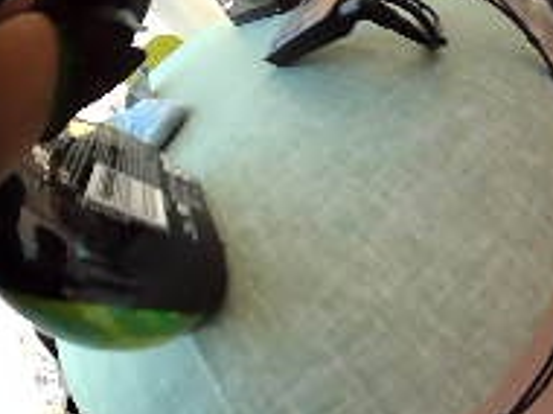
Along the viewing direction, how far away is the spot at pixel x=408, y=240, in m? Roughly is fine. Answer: 0.08 m
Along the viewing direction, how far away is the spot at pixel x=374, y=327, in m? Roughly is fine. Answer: 0.08 m
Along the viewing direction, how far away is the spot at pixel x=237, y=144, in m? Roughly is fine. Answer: 0.16 m
